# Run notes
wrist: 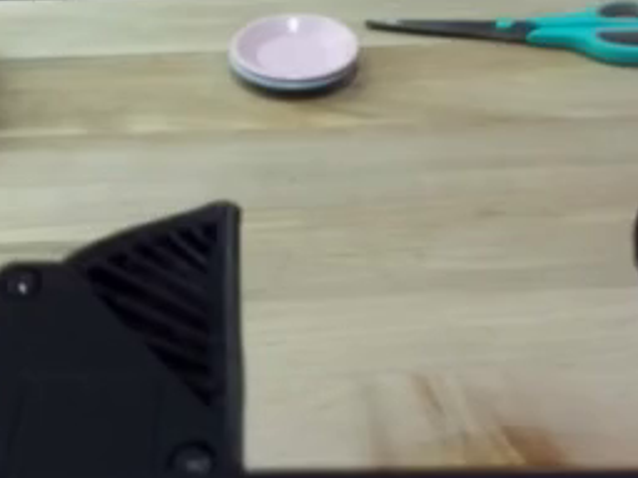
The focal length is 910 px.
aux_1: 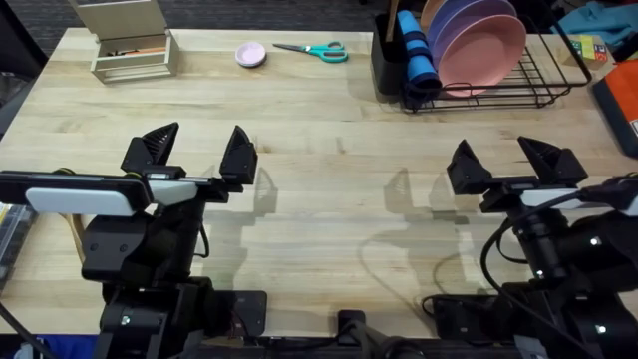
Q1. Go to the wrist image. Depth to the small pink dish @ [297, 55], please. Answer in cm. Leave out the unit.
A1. 57.0

